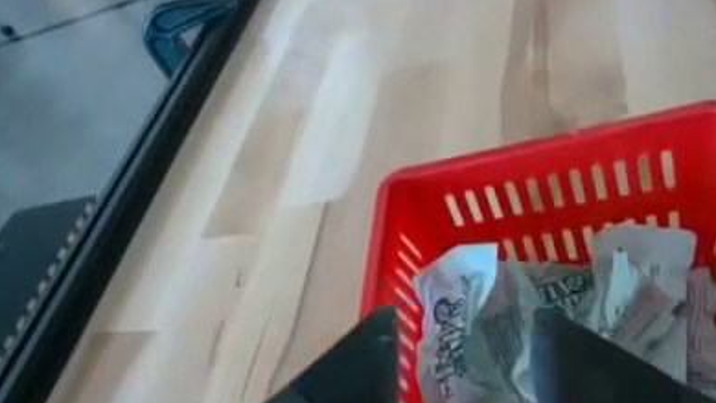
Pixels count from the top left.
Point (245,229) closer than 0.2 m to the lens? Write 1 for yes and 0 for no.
0

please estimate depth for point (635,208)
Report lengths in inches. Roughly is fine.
7 in

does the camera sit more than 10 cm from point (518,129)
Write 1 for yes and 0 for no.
1

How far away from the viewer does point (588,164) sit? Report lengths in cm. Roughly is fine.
18 cm

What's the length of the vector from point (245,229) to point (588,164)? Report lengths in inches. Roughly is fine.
7 in

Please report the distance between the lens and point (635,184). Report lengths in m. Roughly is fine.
0.18 m

